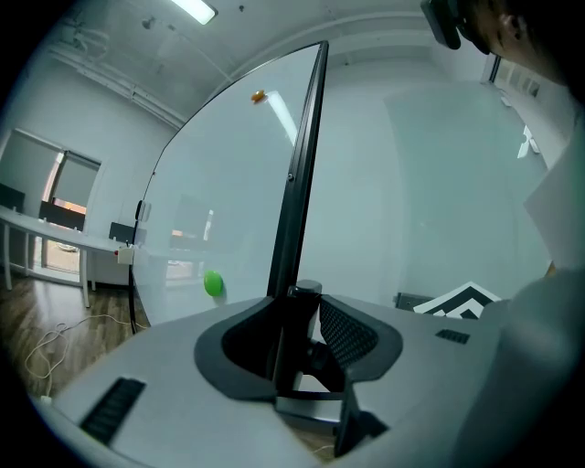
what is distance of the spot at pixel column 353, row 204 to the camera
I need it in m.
0.735 m
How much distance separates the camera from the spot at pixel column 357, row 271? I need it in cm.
65.1 cm
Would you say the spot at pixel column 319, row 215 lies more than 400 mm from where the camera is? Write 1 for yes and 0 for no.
1
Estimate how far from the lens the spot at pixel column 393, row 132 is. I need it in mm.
662 mm
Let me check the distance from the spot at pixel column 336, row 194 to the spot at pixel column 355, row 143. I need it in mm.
405 mm
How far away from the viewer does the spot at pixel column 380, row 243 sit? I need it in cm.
62.6 cm
